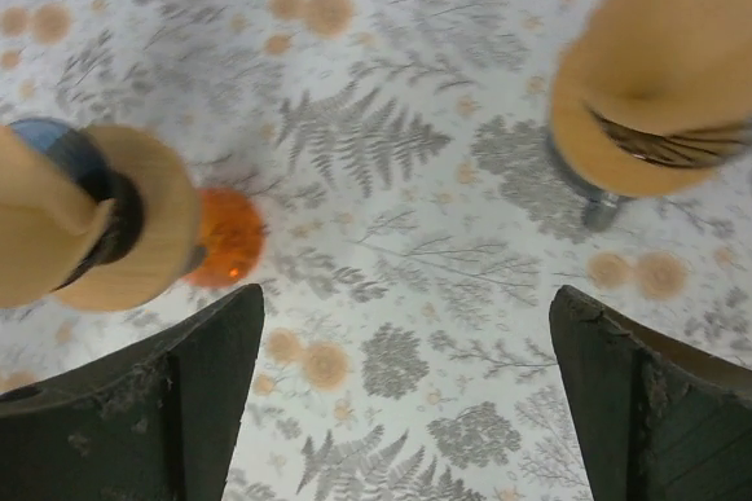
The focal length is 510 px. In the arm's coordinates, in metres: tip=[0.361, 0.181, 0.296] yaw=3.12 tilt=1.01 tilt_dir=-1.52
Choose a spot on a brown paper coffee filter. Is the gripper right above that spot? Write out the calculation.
Brown paper coffee filter: at (119, 285)
Going straight down, the gripper lands at: (446, 299)
Error right in the image: about -0.196 m
Error up in the image: about 0.010 m
Image right, in the arm's axes = (cos(yaw), sin(yaw)) = (cos(3.12), sin(3.12)) = (-1.000, 0.022)
Image up, in the arm's axes = (-sin(yaw), cos(yaw)) = (-0.022, -1.000)
Move = error right * image right + error up * image up = -0.196 * (-1.000, 0.022) + 0.010 * (-0.022, -1.000) = (0.196, -0.014) m
Target = tip + move = (0.361, 0.181) + (0.196, -0.014) = (0.557, 0.167) m
Distance to move = sqrt(0.196^2 + (-0.014)^2) = 0.196 m
Lined up (within 0.02 m)? 0.196 >= 0.02, so no
